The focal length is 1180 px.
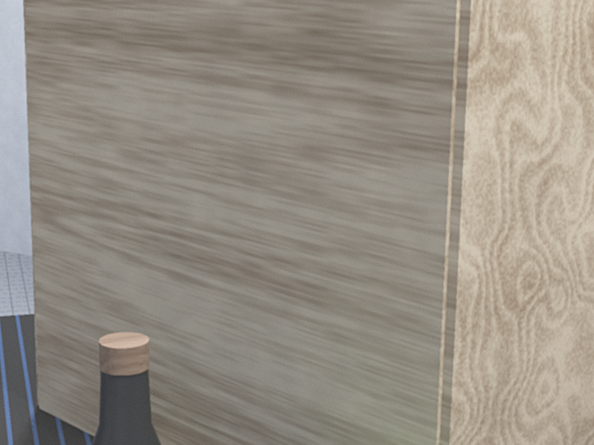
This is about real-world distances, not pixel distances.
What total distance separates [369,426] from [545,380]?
142 millimetres

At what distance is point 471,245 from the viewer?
2.608 ft

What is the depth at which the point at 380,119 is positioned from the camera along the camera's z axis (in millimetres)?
815

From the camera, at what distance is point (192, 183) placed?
975mm

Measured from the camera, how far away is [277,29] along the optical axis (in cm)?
87.6

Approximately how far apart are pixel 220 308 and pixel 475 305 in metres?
0.248

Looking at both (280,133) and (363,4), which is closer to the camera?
(363,4)

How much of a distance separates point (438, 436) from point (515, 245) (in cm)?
14.6

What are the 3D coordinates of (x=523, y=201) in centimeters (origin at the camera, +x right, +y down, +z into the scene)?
(16.1, -1.5, 83.0)

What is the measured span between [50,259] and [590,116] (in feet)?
1.800

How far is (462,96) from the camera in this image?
0.765m

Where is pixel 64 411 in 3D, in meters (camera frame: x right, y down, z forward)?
(-0.231, 0.187, 1.175)

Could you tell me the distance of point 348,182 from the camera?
0.846 meters

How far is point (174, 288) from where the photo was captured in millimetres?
1014

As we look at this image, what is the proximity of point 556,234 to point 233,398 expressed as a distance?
11.89 inches

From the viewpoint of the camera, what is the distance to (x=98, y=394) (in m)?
1.125

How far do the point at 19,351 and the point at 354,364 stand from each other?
0.624 metres

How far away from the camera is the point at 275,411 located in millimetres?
942

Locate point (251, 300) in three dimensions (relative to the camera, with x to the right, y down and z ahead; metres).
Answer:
(-0.036, 0.063, 0.943)
